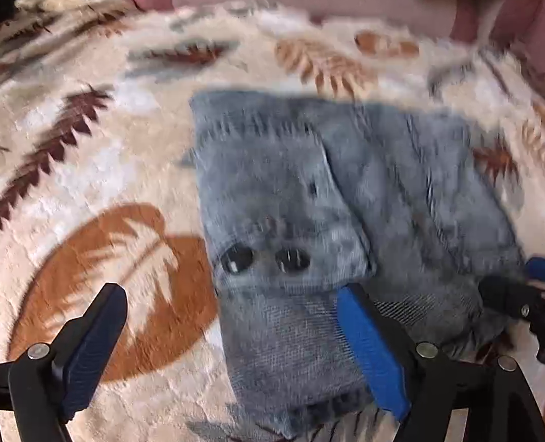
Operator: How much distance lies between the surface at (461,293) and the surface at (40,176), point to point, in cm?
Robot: 30.5 centimetres
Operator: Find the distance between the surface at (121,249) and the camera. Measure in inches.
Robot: 7.0 inches
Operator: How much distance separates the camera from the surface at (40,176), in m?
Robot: 0.202 metres
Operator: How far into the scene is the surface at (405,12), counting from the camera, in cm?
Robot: 50.8 centimetres
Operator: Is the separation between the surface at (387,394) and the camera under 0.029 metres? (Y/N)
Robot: N
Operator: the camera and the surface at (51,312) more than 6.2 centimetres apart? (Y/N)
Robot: Y
